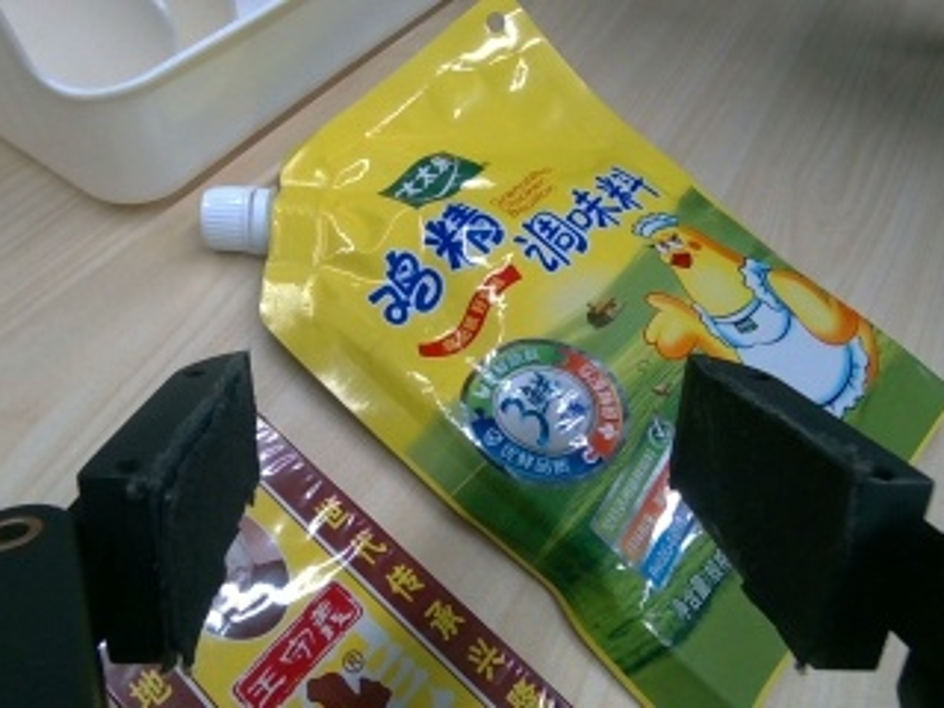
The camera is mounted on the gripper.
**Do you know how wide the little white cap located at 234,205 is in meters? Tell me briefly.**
The little white cap located at 234,205 measures 0.021 m across.

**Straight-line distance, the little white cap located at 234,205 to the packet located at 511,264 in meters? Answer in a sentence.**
The packet located at 511,264 lies at a distance from the little white cap located at 234,205 of about 0.086 m.

